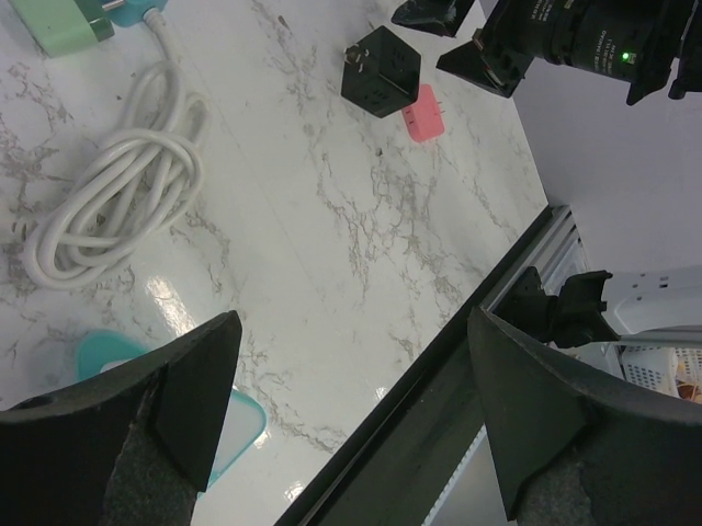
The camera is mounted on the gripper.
The green plug located at [60, 20] lies ahead of the gripper tips, along the gripper axis, by 20.7 cm.
To bring the tool in line with the green plug located at [60, 20], nudge it left.
